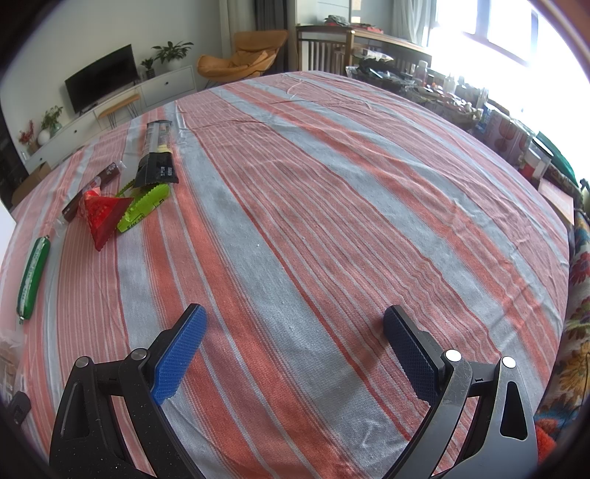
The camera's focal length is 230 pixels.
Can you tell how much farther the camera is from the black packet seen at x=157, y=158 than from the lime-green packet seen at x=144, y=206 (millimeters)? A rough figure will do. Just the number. 25
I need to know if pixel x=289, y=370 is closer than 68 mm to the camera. no
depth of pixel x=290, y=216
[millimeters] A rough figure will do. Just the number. 160
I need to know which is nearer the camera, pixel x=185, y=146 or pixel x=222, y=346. pixel x=222, y=346
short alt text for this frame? Gripper over a striped cloth with scattered packets
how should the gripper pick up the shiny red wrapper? Close gently on it and lift slowly, since it may be overlapping the items next to it.
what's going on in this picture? An open two-finger gripper is over a striped cloth with a few colorful packets on it, in a room with a TV, an armchair and bright windows.
